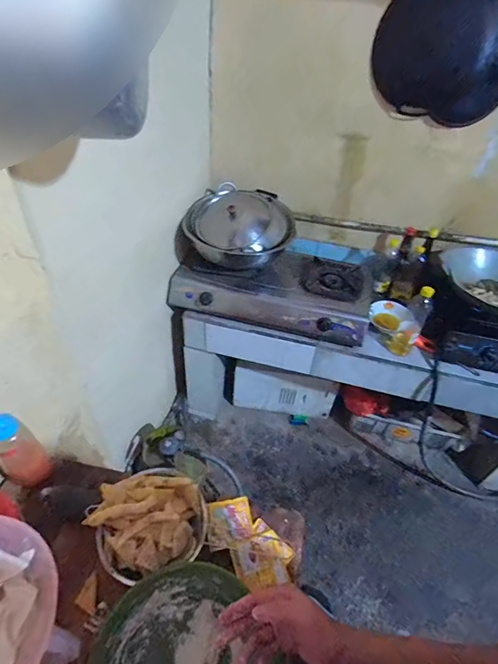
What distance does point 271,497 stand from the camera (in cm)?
147.7

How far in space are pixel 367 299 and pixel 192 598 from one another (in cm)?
108.5

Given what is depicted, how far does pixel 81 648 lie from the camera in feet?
1.66

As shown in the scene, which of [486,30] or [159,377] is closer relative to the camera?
[486,30]

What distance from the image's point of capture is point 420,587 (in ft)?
4.18

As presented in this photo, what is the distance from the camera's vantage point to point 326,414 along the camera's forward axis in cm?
165.5

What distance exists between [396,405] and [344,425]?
239mm

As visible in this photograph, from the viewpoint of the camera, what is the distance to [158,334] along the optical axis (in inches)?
63.73

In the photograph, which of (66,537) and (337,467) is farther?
(337,467)

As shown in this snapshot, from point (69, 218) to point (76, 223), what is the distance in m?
0.03

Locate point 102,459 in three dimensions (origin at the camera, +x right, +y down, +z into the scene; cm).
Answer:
(-42.6, 36.9, 107.7)

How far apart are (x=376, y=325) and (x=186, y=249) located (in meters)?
0.71

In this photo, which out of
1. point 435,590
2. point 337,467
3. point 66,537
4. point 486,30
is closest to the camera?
point 66,537

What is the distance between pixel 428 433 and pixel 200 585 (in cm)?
131.5

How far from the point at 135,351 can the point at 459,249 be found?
53.77 inches

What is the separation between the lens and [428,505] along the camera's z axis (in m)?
1.47

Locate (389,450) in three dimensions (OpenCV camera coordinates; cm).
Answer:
(60.5, 50.9, 160.2)

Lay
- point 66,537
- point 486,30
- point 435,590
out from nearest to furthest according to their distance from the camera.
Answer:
point 66,537, point 486,30, point 435,590

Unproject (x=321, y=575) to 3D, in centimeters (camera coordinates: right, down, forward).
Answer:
(24.4, 82.1, 125.2)

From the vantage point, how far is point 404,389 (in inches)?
50.50

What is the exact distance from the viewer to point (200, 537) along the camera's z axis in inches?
23.49

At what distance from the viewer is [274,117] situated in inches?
60.03

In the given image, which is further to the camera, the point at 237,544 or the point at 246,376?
the point at 246,376
